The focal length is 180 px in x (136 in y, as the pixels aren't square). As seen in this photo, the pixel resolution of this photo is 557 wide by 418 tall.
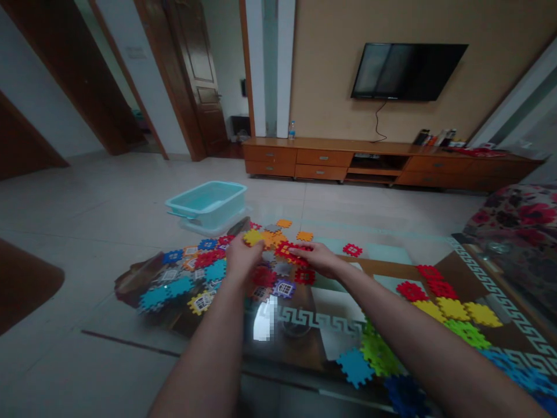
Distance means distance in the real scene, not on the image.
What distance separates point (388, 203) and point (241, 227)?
1496 mm

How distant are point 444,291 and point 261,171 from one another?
1871mm

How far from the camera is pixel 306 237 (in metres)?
0.61

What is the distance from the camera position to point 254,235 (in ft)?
1.50

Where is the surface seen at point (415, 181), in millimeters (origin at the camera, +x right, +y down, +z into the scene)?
(1288, -343, 1623)

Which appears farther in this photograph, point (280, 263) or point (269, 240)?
point (269, 240)

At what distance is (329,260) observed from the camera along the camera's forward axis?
1.203 ft

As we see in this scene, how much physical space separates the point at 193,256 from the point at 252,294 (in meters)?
0.23

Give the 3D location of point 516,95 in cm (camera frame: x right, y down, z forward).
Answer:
(183.5, -115.1, 128.6)

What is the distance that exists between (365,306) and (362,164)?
193.1 cm

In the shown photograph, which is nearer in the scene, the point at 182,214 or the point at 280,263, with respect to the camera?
the point at 280,263

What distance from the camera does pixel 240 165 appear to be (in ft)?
9.38

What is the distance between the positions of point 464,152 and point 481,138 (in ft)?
1.17

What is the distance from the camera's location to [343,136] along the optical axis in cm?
182.8

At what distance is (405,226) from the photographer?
1.49 metres

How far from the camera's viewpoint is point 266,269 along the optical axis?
49.3 cm

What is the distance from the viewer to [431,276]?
1.563ft

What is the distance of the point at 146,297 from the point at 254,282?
252 mm

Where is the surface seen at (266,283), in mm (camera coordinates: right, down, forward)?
(-30, 248, 456)

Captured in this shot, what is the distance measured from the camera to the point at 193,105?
2.08m
